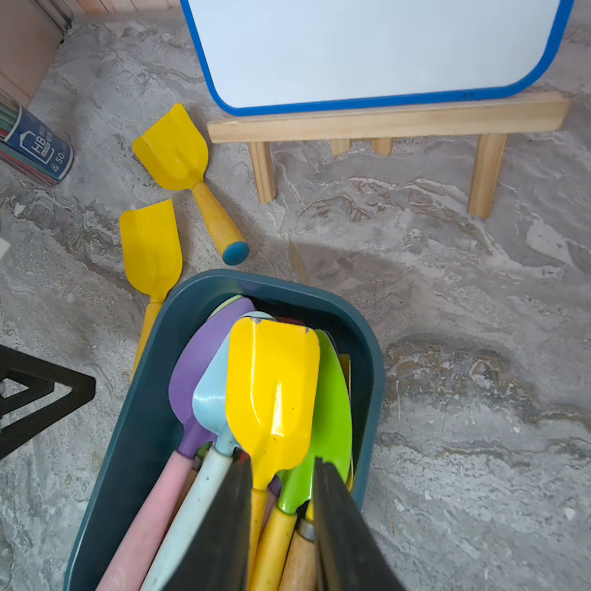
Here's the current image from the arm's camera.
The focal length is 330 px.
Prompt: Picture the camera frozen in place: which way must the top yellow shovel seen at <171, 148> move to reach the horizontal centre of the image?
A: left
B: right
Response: B

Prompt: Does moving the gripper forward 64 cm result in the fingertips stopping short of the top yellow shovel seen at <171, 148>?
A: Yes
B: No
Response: B

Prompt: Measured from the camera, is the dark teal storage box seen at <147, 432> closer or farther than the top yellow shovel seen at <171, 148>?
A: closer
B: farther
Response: A

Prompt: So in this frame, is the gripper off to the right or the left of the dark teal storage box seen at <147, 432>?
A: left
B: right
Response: B

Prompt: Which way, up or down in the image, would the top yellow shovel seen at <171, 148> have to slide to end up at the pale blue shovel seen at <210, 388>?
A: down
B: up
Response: A

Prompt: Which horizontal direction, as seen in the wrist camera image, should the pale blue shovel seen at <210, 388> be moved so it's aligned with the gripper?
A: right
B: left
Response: A

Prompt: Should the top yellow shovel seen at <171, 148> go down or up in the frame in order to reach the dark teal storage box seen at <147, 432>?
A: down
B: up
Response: A

